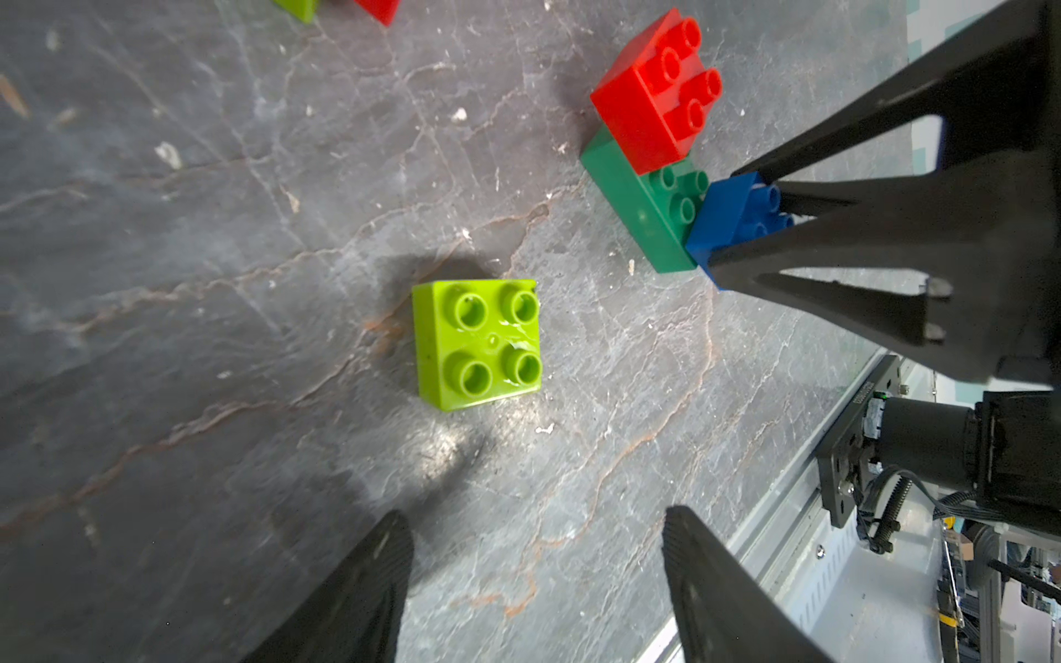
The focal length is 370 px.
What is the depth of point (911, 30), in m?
0.45
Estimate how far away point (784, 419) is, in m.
0.25
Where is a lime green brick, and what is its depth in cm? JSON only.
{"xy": [473, 319], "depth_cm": 9.6}
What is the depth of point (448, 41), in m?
0.11
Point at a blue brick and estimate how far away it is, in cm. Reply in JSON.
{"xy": [738, 215], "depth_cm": 13.7}
